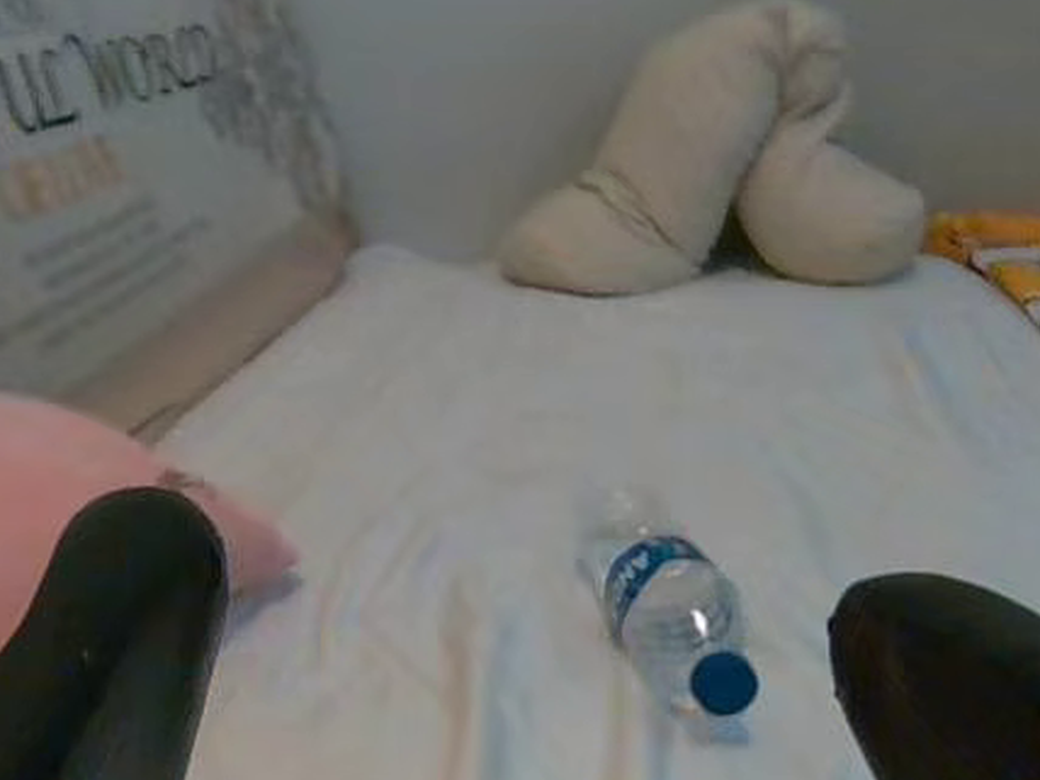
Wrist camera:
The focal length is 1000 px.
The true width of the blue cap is 28 mm.
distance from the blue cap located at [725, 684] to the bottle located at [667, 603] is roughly 55 mm
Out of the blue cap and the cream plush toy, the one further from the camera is the cream plush toy.
